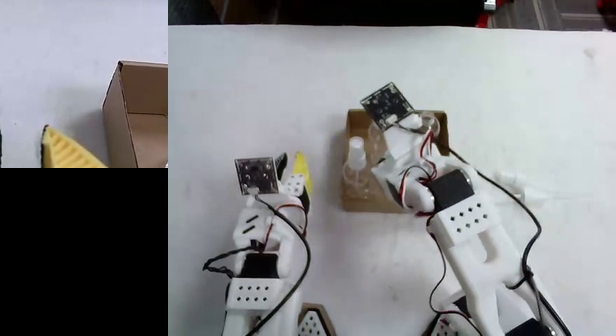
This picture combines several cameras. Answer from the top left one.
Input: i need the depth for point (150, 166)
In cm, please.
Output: Approximately 25.2 cm.
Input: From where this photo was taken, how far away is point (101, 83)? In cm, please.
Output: Maybe 30.2 cm.
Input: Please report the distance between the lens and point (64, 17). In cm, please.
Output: 36.5 cm, roughly.
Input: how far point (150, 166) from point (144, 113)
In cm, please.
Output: 4.8 cm
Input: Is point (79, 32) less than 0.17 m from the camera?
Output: No.
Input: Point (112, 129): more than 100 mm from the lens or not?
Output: Yes.
